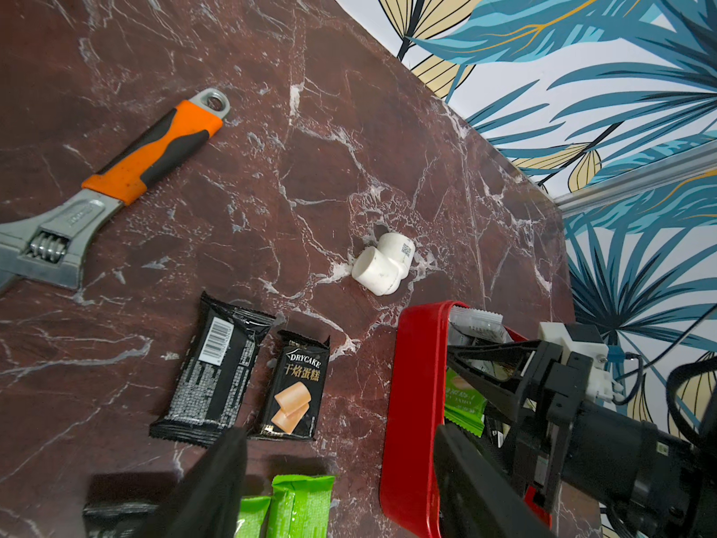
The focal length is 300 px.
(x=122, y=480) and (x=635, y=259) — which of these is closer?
(x=122, y=480)

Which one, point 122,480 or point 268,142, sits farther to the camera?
point 268,142

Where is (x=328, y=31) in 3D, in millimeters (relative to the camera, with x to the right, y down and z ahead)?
(-36, -255, 342)

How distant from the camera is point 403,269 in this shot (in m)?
0.293

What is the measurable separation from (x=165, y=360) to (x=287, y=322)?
89 mm

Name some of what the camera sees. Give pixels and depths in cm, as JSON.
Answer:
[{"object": "box wall", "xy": [413, 419], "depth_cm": 26.5}, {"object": "white pipe elbow", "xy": [385, 266], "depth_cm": 27.8}, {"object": "orange-handled wrench", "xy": [50, 223], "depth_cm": 15.5}]

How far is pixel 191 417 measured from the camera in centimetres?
17.7

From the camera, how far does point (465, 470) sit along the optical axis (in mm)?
75

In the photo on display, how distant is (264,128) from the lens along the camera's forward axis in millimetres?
264

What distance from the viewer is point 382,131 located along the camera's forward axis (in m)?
0.367

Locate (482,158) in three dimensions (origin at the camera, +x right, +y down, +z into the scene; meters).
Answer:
(0.206, -0.172, 0.519)

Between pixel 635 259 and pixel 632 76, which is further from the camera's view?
pixel 635 259

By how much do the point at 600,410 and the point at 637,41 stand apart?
0.476 m

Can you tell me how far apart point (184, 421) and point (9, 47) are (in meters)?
0.234

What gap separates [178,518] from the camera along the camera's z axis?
0.191ft

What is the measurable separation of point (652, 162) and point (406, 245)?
2.119 feet

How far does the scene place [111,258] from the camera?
0.581 ft

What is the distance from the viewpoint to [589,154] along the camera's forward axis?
0.617 metres
